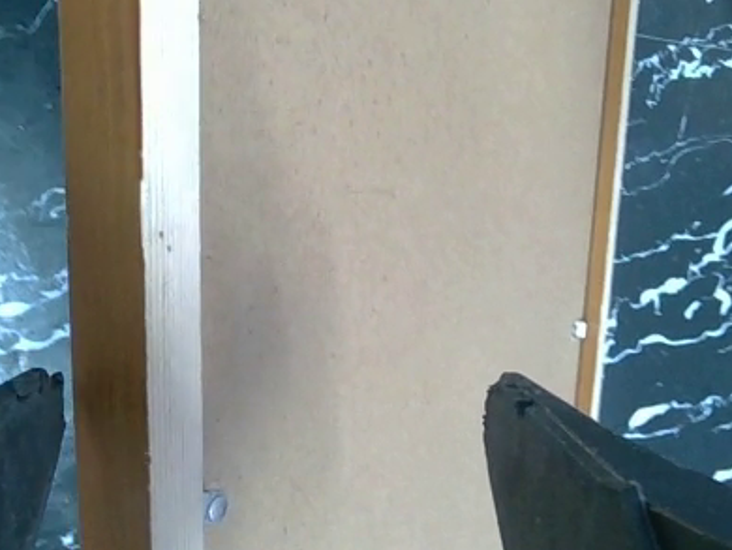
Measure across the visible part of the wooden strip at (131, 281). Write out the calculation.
Real size ≈ 2.2 cm
Edges: (72, 282), (198, 280)
Apparent size = sqrt((198 - 72)^2 + (282 - 280)^2) = 126 px
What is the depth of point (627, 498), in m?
0.085
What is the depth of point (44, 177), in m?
0.363
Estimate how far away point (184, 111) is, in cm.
13.0
